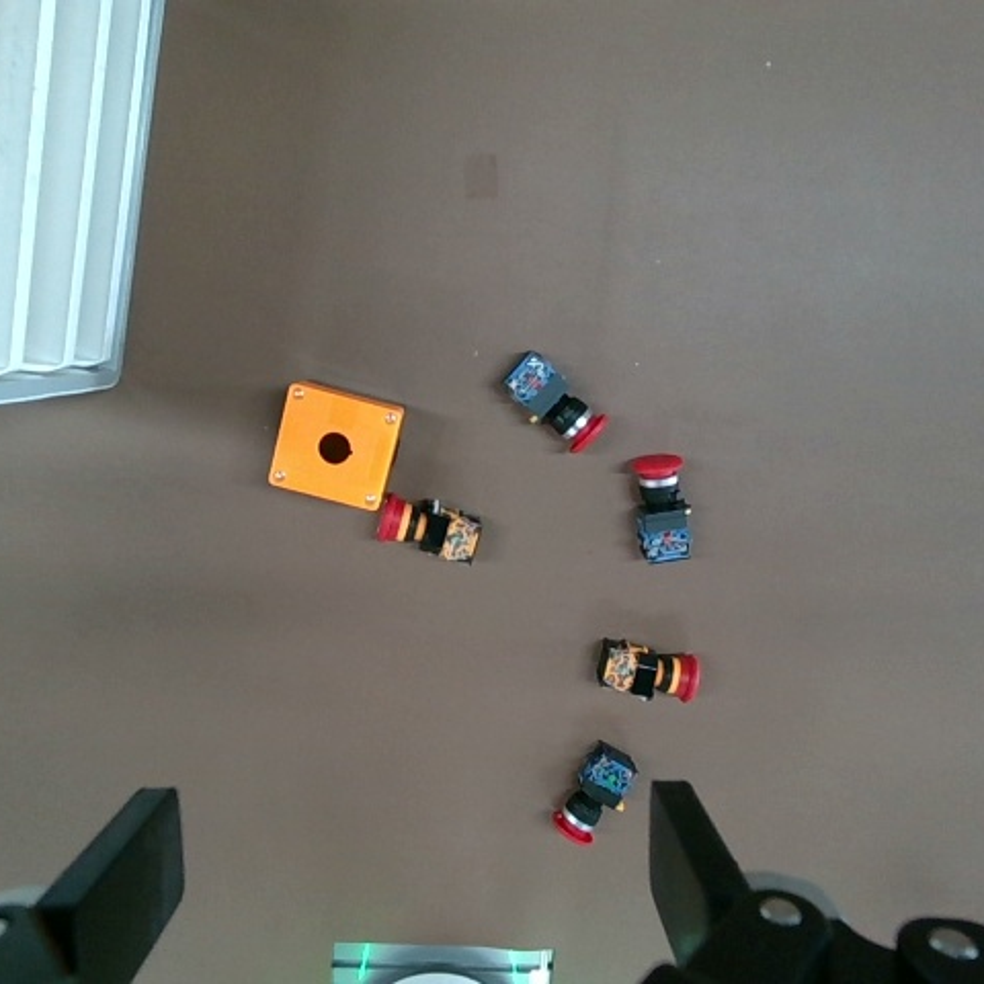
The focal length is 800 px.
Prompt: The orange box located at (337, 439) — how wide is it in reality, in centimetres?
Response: around 7.9 cm

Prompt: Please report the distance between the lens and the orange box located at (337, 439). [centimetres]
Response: around 54.7 cm

